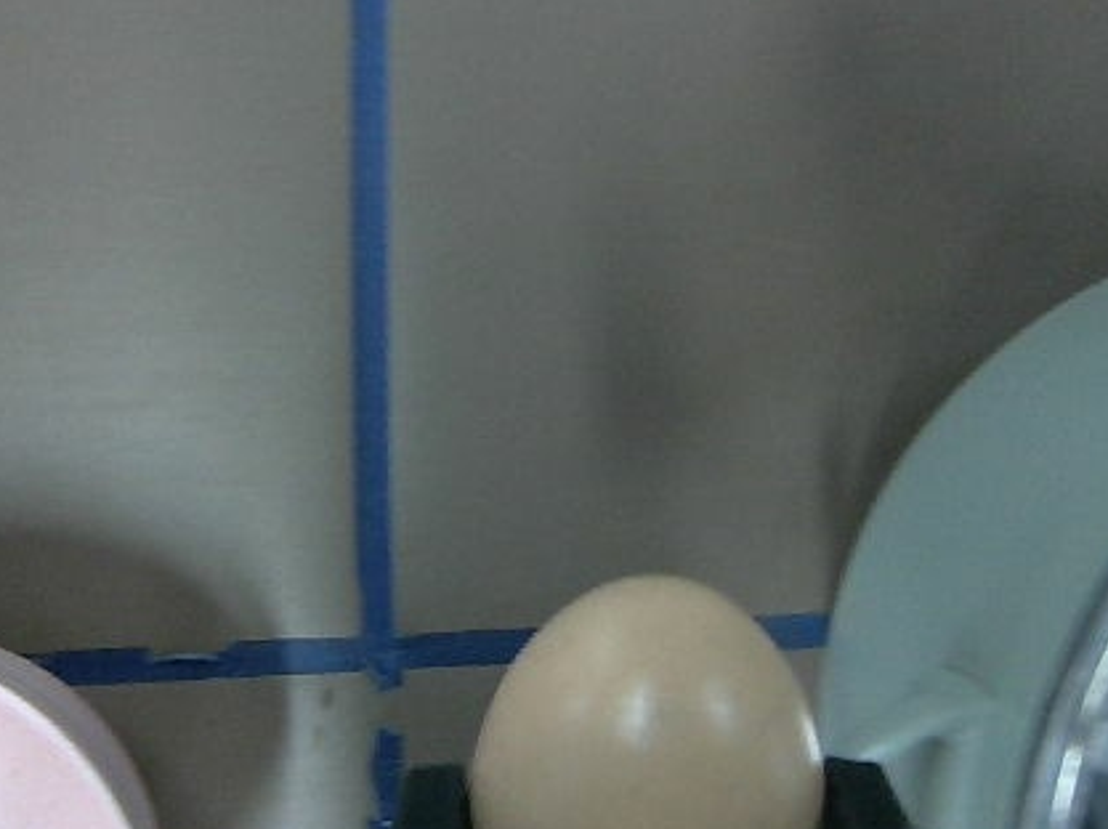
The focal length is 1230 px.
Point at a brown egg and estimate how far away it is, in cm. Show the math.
Position in the image: (646, 766)
Edge pixels: (474, 805), (819, 805)
Size in the image = 819 - 474 = 345 px
Physical size ≈ 4.1 cm
Depth = focal length × physical size / size in the image = 1230 × 4.1 / 345 = 14.6 cm
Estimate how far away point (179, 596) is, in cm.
33.5
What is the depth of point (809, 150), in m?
0.339
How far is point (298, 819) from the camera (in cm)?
33.9
